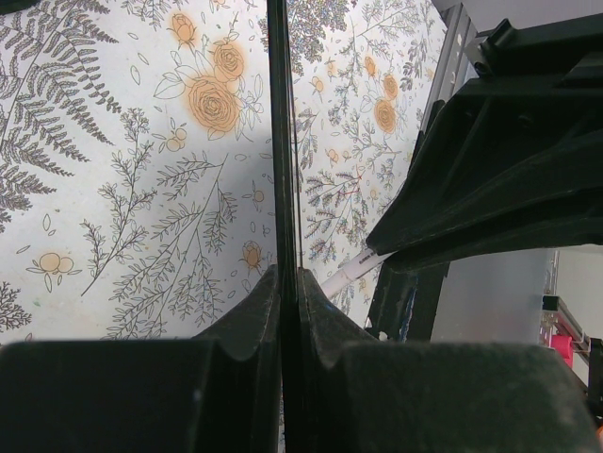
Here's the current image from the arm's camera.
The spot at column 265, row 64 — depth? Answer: It's roughly 31.1 centimeters from the lens.
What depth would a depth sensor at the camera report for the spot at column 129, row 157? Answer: 23.3 centimeters, roughly.
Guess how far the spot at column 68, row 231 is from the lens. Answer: 20.9 centimeters or so.
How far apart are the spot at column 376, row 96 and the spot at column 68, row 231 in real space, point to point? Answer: The distance is about 33.4 centimeters.
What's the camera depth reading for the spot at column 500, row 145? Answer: Close to 14.5 centimeters.
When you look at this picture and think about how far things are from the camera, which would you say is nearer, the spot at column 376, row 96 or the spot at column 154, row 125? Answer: The spot at column 154, row 125 is closer to the camera.
